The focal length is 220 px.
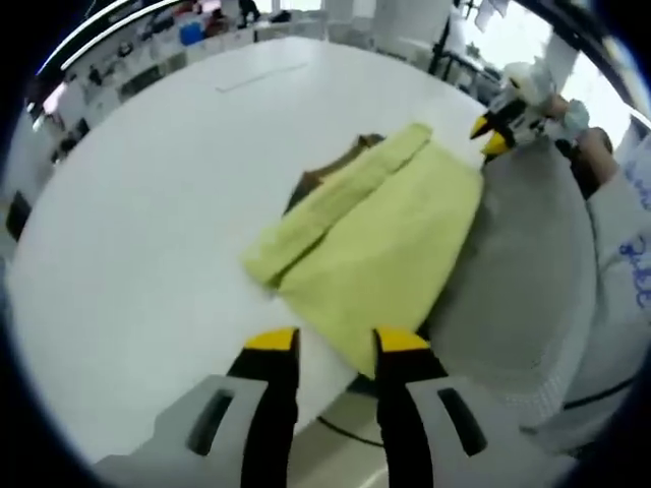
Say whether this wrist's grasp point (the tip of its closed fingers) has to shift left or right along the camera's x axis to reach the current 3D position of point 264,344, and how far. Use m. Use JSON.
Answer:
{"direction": "left", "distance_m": 0.029}

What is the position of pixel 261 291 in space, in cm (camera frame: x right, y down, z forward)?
(-6.8, 4.9, 19.4)

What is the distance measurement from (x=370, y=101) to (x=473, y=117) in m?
0.35

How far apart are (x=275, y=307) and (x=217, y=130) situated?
32.3 cm

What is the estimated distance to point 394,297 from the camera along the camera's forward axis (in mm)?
190

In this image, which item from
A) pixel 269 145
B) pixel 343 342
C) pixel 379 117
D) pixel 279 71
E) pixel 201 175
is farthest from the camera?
pixel 279 71

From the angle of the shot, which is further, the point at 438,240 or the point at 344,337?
the point at 438,240

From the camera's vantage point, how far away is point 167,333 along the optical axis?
6.16 inches

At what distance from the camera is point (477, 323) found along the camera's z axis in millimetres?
194

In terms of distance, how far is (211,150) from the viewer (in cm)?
28.3

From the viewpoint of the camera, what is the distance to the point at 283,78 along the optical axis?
441 mm

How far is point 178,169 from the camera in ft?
0.85

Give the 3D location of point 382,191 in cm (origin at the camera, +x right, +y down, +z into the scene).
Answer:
(6.1, -5.9, 26.0)

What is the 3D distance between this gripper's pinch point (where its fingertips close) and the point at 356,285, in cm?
7.4

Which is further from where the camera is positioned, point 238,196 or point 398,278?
point 238,196

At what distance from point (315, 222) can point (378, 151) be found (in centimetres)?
15.0

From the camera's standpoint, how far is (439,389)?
0.182ft

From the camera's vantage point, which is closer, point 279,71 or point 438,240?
point 438,240

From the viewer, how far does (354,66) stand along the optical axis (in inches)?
21.39

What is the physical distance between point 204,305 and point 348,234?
0.17 m

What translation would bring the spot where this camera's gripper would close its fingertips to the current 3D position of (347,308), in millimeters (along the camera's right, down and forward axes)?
(14, 10, 58)

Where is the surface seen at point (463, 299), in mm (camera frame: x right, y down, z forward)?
(149, 69, 211)

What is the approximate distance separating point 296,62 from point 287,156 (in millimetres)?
529

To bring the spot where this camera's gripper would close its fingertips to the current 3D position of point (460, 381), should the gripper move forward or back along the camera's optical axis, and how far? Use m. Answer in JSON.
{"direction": "back", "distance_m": 0.068}

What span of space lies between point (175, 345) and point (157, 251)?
114 mm

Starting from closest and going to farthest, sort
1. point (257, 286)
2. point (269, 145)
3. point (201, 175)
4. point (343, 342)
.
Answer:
point (343, 342), point (257, 286), point (201, 175), point (269, 145)

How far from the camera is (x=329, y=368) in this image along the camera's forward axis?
166mm
